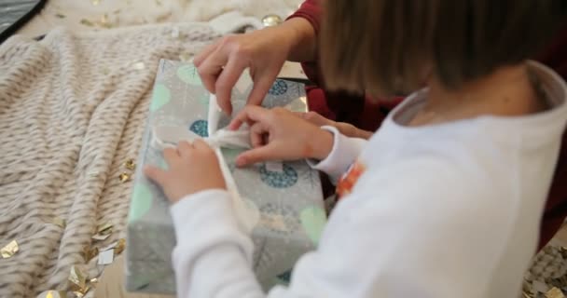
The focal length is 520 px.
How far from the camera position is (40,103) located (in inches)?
33.6

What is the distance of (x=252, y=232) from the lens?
17.1 inches

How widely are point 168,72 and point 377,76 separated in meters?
0.32

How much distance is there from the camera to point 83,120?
0.81 metres

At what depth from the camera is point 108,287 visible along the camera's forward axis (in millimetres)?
608

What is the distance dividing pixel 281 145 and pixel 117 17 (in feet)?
2.58

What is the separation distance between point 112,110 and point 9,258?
293 millimetres

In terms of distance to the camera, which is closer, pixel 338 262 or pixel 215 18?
pixel 338 262

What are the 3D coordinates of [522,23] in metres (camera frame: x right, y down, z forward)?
(0.14, -0.08, 0.31)

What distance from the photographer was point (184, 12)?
1174 mm

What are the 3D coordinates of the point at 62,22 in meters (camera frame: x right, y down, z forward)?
(-0.47, -0.27, 1.11)

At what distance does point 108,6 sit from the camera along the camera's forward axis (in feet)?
3.86

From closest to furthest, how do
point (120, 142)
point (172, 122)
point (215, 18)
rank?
point (172, 122) → point (120, 142) → point (215, 18)

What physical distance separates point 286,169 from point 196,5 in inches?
30.8

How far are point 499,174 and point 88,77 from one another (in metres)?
0.79

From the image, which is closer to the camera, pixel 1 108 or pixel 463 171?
pixel 463 171

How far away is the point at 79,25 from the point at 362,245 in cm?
98

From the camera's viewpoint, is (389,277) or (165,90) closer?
(389,277)

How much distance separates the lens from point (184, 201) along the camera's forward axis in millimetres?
417

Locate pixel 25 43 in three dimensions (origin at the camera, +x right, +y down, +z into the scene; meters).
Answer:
(-0.47, -0.19, 0.94)

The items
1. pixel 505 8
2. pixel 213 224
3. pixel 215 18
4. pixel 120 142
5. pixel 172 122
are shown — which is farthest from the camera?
pixel 215 18

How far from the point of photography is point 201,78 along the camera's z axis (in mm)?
557

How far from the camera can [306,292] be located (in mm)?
348
